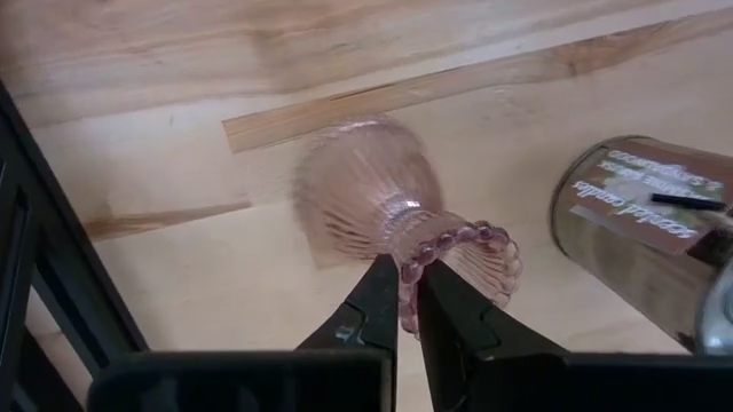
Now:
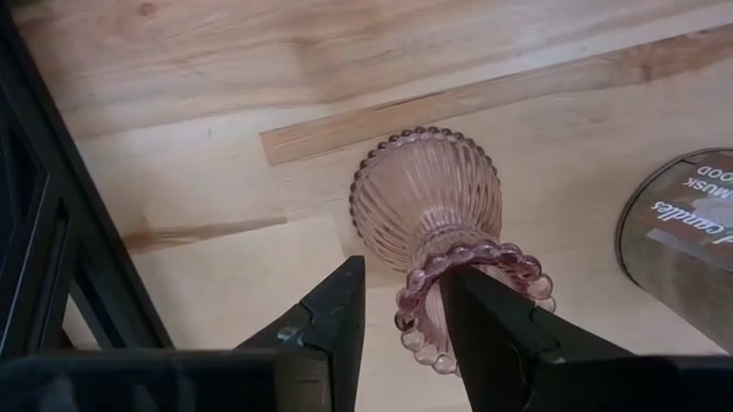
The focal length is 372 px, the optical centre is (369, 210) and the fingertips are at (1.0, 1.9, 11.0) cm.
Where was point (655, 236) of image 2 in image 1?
[577, 211]
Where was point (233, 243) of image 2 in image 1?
[197, 228]
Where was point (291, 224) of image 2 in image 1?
[254, 209]
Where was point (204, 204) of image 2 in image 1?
[167, 190]
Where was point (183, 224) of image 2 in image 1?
[147, 211]
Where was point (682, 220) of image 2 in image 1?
[595, 196]
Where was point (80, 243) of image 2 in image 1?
[41, 230]
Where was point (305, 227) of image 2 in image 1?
[268, 211]
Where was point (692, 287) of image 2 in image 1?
[606, 254]
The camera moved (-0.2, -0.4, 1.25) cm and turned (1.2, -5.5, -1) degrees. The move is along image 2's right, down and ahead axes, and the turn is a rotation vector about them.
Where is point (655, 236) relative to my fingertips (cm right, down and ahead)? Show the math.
In image 1: (577, 211)
Lens distortion: small
With the camera's turn undone = (577, 211) rotated by (-1.2, 5.5, 1) degrees = (627, 223)
Shift in x = 627 - 655 = -28 px
Pixels from centre = 627 - 369 = 258 px
Depth = (focal length * move right - pixels from centre * move ahead) / shift = (372 * (-0.2) - 258 * 1.25) / (-28) = (-74.4 - 322.5) / (-28) = -396.9 / (-28) = 14.2 cm
Right of the camera ≈ 11.1 cm
Down from the camera ≈ 1.0 cm
Offset = (right, down, depth) - fingertips = (11.1, 1.0, 14.2) - (1.0, 1.9, 11.0) = (10.1, -0.9, 3.2) cm
Between the fingers? no
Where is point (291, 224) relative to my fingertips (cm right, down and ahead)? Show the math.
In image 1: (254, 209)
Lens distortion: small
With the camera's turn undone = (254, 209) rotated by (-1.2, 5.5, 1) degrees = (292, 215)
Shift in y = 215 - 224 = -9 px, too small to triangulate
Depth ≈ 17.3 cm
Right of the camera = (x - centre x) * depth / focal length = (291 - 369) * 17.3 / 372 = -3.6 cm
Down from the camera = (y - centre y) * depth / focal length = (224 - 210) * 17.3 / 372 = 0.7 cm
Offset = (right, down, depth) - fingertips = (-3.6, 0.7, 17.3) - (1.0, 1.9, 11.0) = (-4.6, -1.2, 6.3) cm
Between the fingers? no
